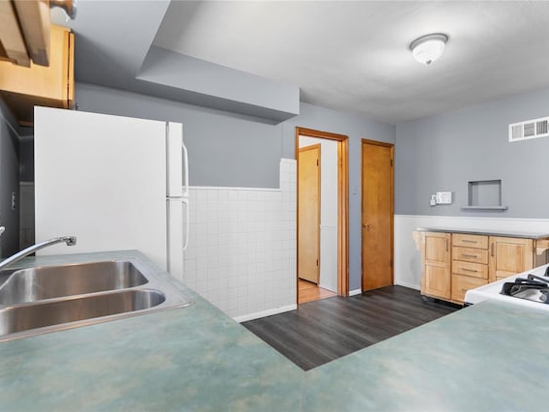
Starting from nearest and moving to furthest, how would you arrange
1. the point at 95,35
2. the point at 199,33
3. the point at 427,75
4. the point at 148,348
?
the point at 148,348
the point at 95,35
the point at 199,33
the point at 427,75

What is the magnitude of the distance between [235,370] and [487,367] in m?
0.46

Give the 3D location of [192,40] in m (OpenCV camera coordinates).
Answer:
(-0.61, -1.24, 2.21)

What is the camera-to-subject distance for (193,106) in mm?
2793

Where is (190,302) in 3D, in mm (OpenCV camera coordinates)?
(-259, 298, 913)

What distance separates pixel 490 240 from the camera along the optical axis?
318cm

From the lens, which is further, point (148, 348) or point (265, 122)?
point (265, 122)

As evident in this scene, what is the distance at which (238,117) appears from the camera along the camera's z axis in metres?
3.05

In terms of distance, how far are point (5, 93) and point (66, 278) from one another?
1120 mm

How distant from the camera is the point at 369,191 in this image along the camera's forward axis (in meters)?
4.23

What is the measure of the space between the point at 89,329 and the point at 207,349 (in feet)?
1.08

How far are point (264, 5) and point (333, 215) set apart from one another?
111 inches

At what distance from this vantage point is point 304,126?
3563 mm

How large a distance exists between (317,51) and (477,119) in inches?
98.5

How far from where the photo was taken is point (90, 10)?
1.51 metres

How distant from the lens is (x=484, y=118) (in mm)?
3642

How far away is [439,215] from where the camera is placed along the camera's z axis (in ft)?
13.3

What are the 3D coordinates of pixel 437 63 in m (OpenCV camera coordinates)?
(1.41, -1.23, 2.61)

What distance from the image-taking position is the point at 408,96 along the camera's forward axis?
338cm

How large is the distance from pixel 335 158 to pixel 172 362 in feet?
12.5

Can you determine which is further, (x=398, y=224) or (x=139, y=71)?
(x=398, y=224)

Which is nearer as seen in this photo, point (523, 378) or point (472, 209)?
point (523, 378)

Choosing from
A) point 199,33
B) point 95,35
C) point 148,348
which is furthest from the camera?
point 199,33
